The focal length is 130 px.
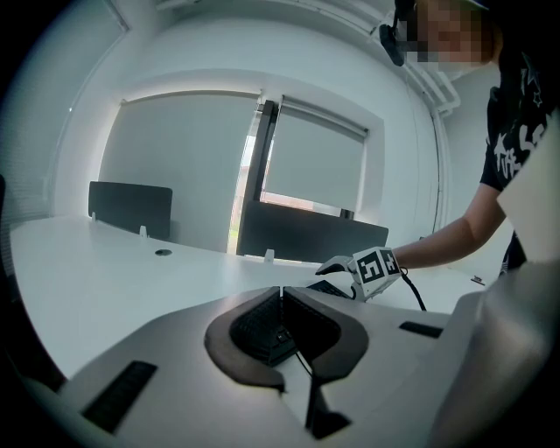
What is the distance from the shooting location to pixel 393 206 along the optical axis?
0.725 meters

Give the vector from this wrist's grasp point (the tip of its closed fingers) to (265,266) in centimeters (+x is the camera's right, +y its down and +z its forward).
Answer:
(-6.6, 12.2, 40.0)

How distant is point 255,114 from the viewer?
0.665 metres

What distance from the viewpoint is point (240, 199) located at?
31.22 inches

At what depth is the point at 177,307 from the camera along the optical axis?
204 millimetres

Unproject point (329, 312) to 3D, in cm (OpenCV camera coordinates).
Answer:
(2.9, 5.2, 6.5)

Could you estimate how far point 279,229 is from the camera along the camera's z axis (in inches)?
21.42

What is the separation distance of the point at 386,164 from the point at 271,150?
0.743 m

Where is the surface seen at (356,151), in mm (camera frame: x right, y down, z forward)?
(573, -531, 838)

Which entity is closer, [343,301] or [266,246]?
[343,301]

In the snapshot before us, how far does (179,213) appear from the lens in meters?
0.642

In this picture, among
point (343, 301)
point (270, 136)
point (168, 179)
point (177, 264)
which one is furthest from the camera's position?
point (270, 136)

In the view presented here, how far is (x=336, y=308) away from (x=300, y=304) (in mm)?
25

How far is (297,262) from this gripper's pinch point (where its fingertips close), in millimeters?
507

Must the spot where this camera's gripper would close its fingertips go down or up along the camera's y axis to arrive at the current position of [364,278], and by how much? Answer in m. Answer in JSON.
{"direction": "down", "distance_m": 0.057}

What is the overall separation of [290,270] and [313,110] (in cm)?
100.0

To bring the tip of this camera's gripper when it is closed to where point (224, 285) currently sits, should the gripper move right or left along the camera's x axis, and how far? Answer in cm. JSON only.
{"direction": "left", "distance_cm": 16.2}

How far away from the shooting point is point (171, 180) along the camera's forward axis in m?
0.611

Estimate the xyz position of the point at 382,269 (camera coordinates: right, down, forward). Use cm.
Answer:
(18.1, 8.2, 19.1)

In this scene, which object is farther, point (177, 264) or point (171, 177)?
point (171, 177)

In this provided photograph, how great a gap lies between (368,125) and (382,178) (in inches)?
18.02

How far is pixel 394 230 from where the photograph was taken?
0.754 m

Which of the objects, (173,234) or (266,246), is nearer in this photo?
(266,246)

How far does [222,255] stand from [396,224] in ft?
3.618

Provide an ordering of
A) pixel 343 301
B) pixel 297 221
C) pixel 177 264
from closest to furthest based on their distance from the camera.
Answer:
pixel 343 301
pixel 177 264
pixel 297 221

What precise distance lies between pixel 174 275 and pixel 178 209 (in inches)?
19.07

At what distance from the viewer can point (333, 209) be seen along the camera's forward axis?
0.954m
